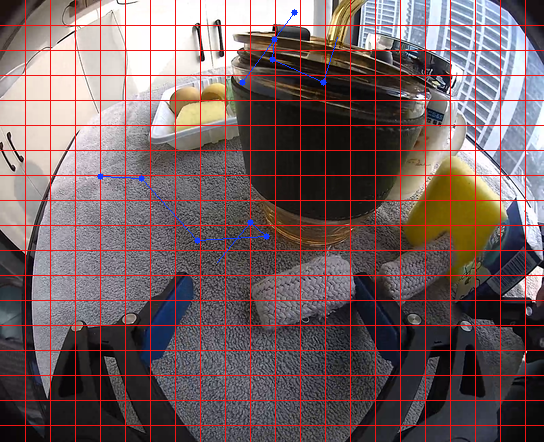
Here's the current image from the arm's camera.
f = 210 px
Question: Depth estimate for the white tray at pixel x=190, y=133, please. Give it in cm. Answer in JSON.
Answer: {"result_cm": 16.3}

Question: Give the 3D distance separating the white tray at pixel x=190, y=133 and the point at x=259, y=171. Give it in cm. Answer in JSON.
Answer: {"result_cm": 11.2}

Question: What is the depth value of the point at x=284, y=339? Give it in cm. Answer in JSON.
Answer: {"result_cm": 9.6}

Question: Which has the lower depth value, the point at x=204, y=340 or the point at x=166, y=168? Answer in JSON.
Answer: {"result": "point at x=204, y=340"}

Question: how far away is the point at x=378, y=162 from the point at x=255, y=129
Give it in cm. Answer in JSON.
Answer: {"result_cm": 4.6}

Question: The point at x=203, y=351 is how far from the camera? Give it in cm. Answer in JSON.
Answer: {"result_cm": 9.1}

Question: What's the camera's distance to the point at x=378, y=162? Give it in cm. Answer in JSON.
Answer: {"result_cm": 6.5}

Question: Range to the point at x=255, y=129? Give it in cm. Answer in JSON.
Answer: {"result_cm": 7.1}

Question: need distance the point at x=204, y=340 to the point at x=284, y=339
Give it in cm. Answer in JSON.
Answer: {"result_cm": 4.2}

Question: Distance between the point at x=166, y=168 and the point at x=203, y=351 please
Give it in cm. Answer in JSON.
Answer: {"result_cm": 16.2}

